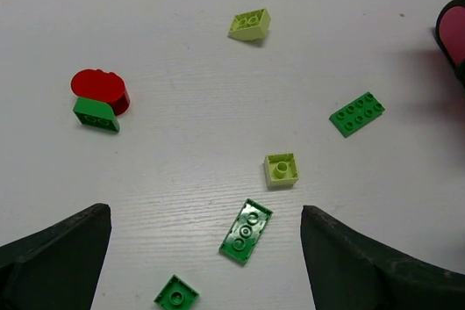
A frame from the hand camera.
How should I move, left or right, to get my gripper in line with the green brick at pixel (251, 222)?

right

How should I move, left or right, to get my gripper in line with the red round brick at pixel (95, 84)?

left

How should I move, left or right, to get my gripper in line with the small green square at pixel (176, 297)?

left

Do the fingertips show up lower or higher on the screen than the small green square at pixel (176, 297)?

higher

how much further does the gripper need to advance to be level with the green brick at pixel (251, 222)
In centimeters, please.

11cm

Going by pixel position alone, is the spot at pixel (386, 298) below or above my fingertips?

below

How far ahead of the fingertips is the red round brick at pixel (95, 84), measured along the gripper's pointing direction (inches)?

10in

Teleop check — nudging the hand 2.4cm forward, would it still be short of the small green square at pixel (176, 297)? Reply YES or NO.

YES

